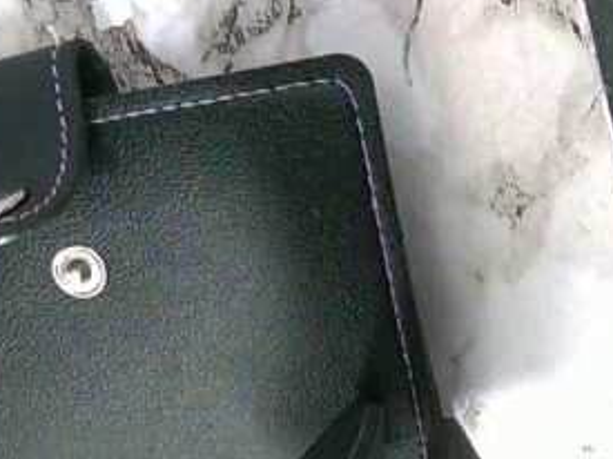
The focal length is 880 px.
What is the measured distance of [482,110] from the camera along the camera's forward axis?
0.464 feet

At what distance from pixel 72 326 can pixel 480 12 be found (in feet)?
0.272

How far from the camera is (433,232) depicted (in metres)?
0.149

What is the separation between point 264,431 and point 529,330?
4.9cm

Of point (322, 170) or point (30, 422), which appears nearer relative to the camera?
point (322, 170)

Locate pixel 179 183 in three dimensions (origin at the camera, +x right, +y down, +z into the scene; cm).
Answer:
(-1.9, -0.7, 14.0)

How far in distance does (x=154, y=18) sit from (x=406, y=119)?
0.143 feet

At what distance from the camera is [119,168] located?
0.141 m

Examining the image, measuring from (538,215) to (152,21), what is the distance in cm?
7.0

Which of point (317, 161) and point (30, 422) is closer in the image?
point (317, 161)

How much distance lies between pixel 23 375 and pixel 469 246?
3.10 inches

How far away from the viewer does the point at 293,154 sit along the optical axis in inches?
5.34

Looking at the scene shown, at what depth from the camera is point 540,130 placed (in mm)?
140

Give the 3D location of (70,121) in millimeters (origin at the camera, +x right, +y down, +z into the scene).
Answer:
(-34, -16, 139)

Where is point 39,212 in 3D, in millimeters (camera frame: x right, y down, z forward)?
(-40, -2, 142)

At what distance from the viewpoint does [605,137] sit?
13.8 cm

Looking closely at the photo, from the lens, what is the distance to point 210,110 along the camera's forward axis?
0.450 ft

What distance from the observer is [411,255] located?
0.496 ft

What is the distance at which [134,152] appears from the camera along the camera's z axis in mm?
140

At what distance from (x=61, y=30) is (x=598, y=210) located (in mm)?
93
